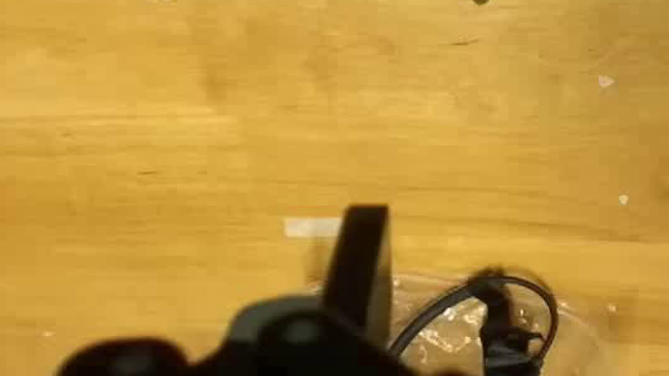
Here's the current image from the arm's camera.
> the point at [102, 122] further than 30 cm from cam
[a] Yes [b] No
[a]
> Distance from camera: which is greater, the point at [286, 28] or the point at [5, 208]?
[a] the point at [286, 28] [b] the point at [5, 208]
[b]
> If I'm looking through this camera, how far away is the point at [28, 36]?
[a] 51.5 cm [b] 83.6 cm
[a]
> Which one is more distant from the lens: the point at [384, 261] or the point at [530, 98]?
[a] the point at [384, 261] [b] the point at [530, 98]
[b]
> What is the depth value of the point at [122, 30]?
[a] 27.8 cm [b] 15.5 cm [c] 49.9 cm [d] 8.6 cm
[c]
